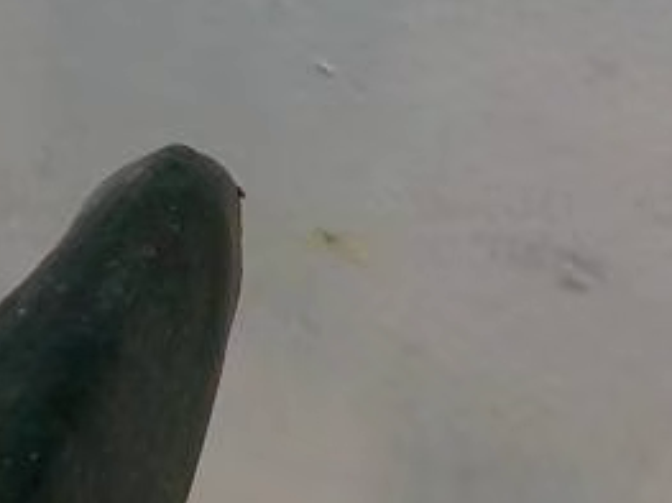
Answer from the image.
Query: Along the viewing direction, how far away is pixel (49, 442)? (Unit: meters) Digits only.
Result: 0.066
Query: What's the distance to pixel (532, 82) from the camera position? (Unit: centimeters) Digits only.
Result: 24.7
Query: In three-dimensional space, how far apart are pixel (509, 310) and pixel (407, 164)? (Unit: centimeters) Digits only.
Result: 5.2
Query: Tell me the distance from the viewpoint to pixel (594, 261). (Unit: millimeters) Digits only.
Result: 269
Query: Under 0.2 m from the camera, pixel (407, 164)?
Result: No.
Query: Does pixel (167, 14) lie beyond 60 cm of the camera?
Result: No.
